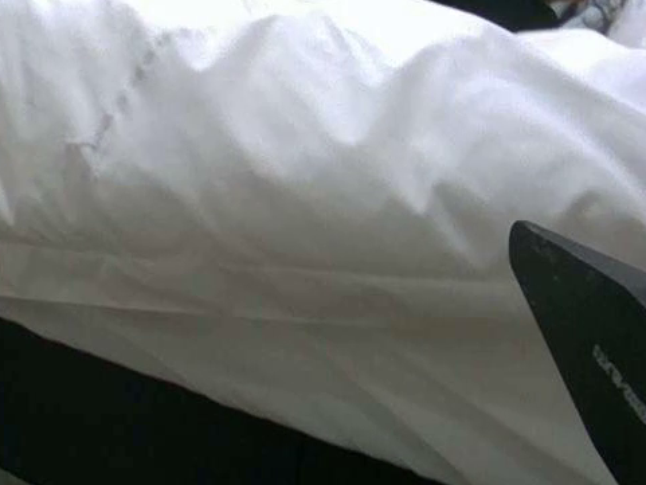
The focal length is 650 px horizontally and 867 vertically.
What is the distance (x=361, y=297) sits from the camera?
0.383 m

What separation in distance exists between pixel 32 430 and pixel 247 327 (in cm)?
24.5

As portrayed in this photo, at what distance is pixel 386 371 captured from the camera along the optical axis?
42.0 cm

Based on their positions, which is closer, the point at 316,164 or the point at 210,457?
the point at 316,164

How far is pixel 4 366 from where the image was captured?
532 mm

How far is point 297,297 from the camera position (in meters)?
0.393

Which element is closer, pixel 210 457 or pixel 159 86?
pixel 159 86

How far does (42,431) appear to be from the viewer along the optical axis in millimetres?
536

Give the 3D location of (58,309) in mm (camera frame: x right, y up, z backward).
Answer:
(-199, -38, -467)

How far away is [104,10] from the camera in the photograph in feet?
1.392

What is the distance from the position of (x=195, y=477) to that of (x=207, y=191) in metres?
0.208

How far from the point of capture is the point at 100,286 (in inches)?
16.76

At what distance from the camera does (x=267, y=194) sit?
0.374 m

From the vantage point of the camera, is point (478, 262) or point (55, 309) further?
point (55, 309)

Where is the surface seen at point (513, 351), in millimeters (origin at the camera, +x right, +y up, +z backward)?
(102, -45, -386)

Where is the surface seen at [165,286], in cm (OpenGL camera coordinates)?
(-10.2, -2.2, -41.2)

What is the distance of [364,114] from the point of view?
37.6 cm

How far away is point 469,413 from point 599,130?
138 millimetres

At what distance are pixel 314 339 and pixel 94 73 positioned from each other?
193 mm

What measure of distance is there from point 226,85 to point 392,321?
0.470 feet

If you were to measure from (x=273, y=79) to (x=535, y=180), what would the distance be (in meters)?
0.147
